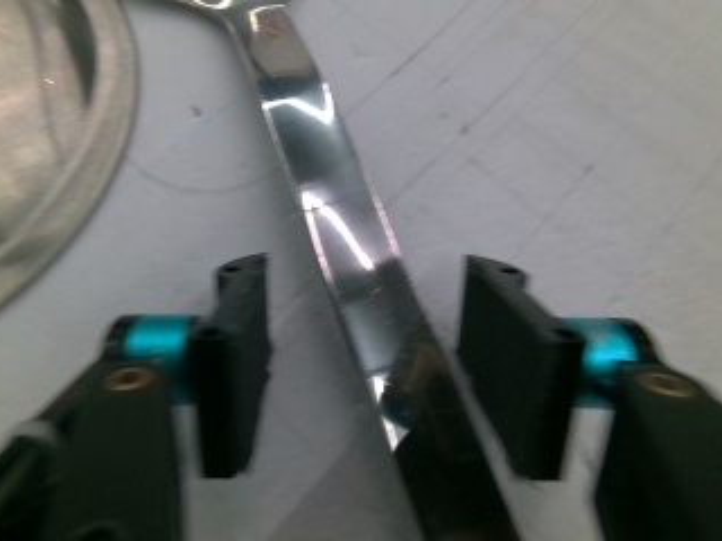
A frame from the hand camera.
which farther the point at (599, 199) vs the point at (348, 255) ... The point at (599, 199).
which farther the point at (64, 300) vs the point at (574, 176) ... The point at (574, 176).
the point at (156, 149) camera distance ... 12.0 cm.
